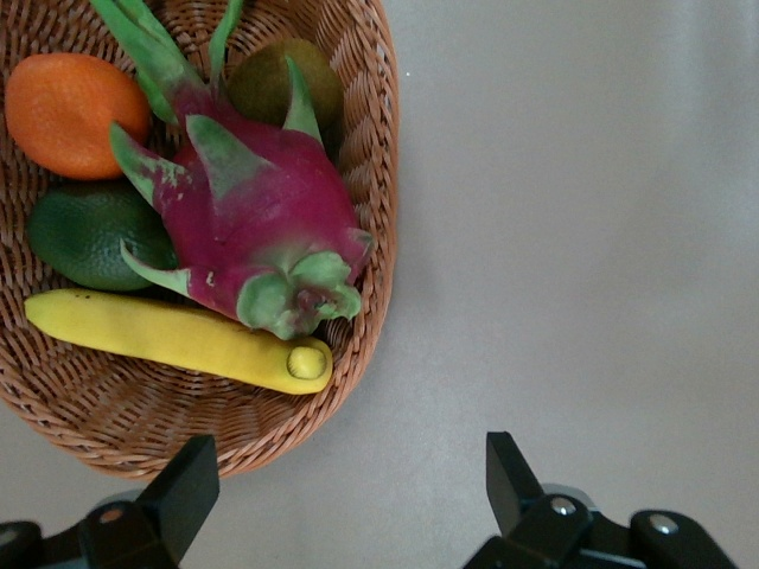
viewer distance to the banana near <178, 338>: 0.26m.
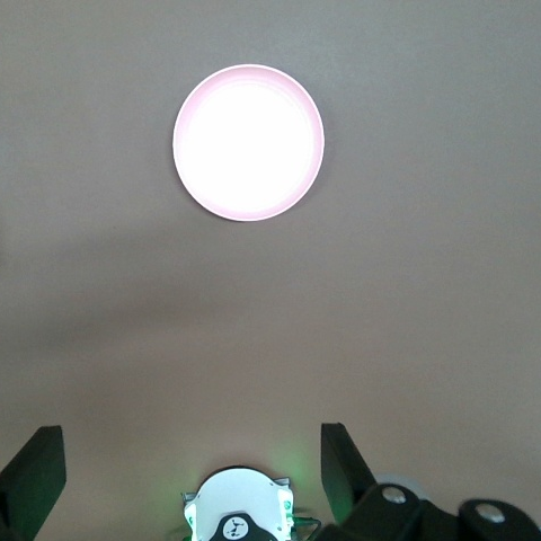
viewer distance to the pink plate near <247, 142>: 0.58m.
